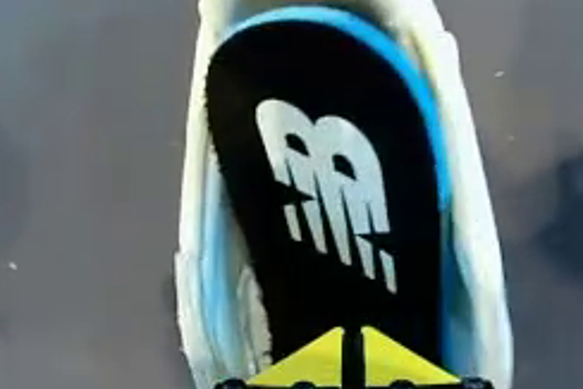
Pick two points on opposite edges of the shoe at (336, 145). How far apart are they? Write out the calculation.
Physical size: about 7.2 cm
Edge pixels: (187, 142), (479, 149)
Apparent size = sqrt((479 - 187)^2 + (149 - 142)^2) = 292 px
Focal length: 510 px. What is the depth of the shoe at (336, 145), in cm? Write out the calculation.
Depth = focal length * physical size / apparent size = 510 * 7.2 / 292 = 12.6 cm
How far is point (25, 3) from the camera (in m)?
0.22
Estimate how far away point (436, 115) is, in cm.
11.1
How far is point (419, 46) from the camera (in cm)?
11.1
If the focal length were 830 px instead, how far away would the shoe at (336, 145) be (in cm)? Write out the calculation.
Depth = focal length * physical size / apparent size = 830 * 7.2 / 292 = 20.5 cm
